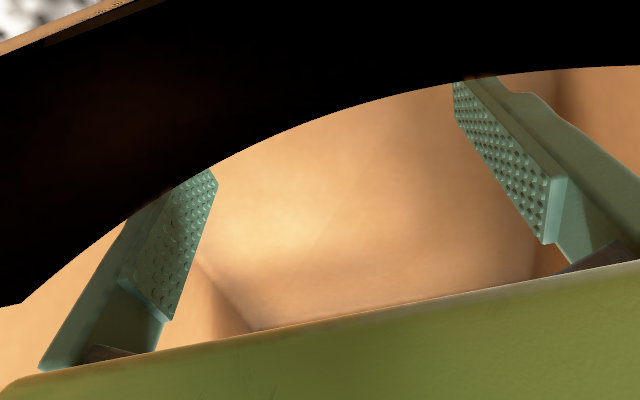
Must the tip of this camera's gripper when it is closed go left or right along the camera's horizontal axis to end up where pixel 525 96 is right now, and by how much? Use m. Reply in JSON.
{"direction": "right", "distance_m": 0.057}

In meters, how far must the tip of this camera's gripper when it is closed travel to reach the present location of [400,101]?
0.07

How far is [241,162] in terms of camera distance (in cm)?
21.0

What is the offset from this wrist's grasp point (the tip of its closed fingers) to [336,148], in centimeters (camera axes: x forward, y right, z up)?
(6.1, 0.9, 0.3)

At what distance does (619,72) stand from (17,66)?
0.22m

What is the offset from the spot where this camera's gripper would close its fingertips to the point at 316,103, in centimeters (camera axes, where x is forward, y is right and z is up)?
(-12.3, -0.1, -2.2)

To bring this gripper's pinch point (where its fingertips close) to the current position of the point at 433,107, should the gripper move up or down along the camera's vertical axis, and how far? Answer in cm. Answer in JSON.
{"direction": "up", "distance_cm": 2.3}

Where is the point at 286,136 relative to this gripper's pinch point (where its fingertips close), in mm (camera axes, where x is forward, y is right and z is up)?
(56, -20, 9)

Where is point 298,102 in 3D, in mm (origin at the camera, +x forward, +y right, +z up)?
(22, -1, 6)

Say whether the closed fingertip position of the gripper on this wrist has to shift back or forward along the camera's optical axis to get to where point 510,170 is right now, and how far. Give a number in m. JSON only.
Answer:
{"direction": "back", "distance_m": 0.049}

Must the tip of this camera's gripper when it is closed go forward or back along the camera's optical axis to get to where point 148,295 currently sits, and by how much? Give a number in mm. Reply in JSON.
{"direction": "back", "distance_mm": 45}

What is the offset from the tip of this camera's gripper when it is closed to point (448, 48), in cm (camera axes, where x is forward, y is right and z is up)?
(-12.2, 0.7, -1.8)

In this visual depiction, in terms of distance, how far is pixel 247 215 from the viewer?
0.779 feet

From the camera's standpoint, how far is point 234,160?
0.21 meters

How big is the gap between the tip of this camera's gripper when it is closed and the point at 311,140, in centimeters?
5.8

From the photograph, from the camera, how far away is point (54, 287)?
5.94 inches

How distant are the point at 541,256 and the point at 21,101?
291mm

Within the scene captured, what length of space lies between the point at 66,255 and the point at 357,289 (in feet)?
0.94

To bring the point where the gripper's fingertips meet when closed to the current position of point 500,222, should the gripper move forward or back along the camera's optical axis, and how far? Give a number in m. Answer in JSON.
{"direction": "forward", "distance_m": 0.101}

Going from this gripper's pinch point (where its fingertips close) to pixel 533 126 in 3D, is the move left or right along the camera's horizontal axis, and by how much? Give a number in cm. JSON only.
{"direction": "right", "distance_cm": 5.3}
